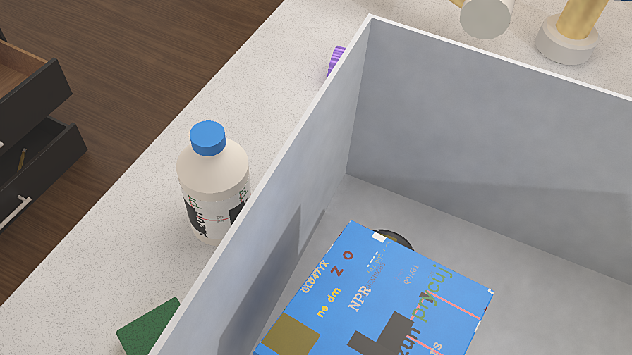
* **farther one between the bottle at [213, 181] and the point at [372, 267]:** the bottle at [213, 181]
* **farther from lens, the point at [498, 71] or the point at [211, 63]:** the point at [211, 63]
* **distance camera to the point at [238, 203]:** 0.50 m
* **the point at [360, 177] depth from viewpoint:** 0.60 m
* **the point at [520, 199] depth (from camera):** 0.52 m
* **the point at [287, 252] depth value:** 0.47 m
